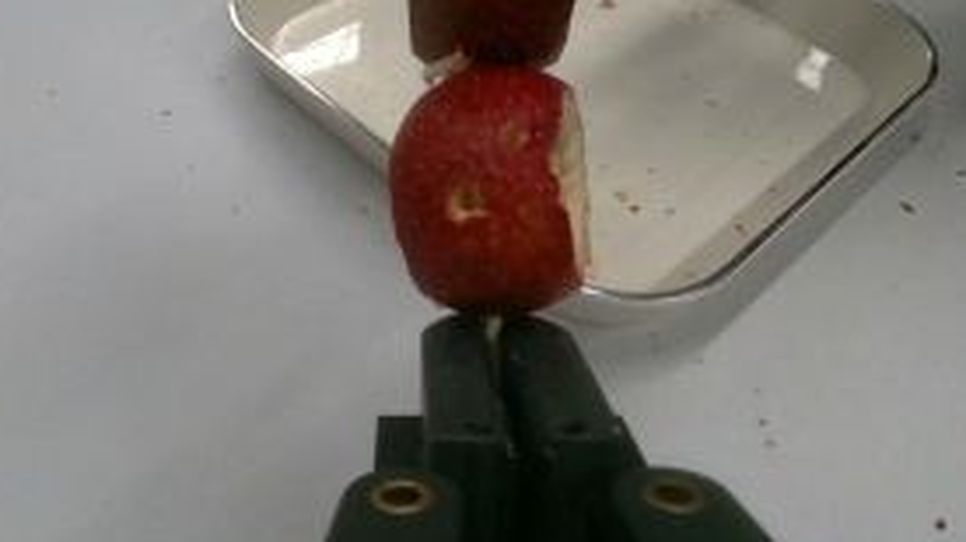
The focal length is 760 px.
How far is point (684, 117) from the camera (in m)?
0.204
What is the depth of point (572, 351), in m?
0.090
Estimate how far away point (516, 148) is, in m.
0.086
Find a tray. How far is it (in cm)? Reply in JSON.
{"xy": [747, 68], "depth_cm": 21.8}
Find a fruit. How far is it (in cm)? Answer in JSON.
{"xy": [488, 194], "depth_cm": 8.7}
